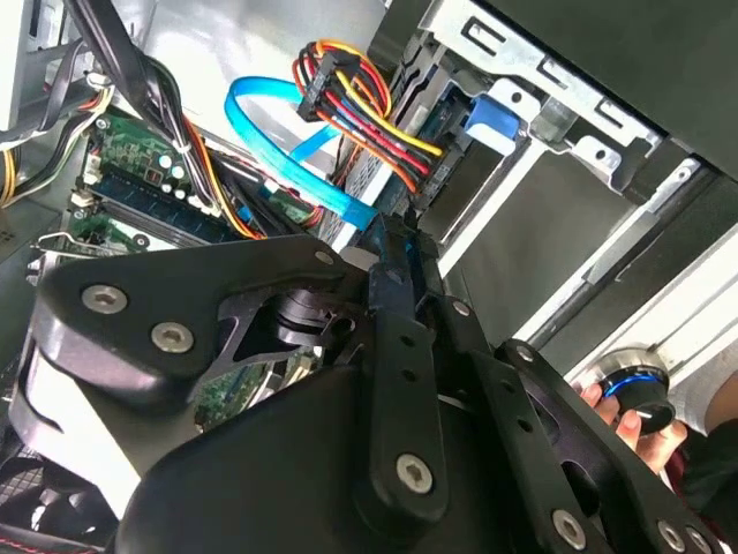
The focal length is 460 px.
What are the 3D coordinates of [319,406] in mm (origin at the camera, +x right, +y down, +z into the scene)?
(-8, 22, 75)

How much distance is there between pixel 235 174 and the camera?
0.26m

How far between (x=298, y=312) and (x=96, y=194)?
0.26 m

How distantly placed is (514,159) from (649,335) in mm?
332

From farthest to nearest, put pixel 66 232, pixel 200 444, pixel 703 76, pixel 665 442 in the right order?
pixel 665 442 > pixel 66 232 > pixel 703 76 > pixel 200 444

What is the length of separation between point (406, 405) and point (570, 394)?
0.06 m

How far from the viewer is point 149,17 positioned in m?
0.21

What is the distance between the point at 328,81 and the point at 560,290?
112 mm

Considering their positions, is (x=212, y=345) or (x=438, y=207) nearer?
(x=212, y=345)

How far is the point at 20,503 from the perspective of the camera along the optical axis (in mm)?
304

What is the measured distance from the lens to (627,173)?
0.487ft

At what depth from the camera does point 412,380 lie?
8.2 cm

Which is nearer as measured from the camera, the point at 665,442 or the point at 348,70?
the point at 348,70

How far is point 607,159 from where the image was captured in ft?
0.50

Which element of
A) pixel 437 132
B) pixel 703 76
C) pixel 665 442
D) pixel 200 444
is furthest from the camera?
pixel 665 442

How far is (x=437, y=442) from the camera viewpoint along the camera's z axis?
0.07 metres

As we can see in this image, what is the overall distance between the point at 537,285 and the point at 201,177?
187 mm

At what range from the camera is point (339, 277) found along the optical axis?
0.371 feet

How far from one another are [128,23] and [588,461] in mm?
254

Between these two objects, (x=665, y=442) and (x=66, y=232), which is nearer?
(x=66, y=232)

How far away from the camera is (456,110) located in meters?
0.15

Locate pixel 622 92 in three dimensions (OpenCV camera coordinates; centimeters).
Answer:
(7.1, -5.1, 12.6)

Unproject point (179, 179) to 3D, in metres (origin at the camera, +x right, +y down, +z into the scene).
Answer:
(-0.125, -0.063, 0.303)
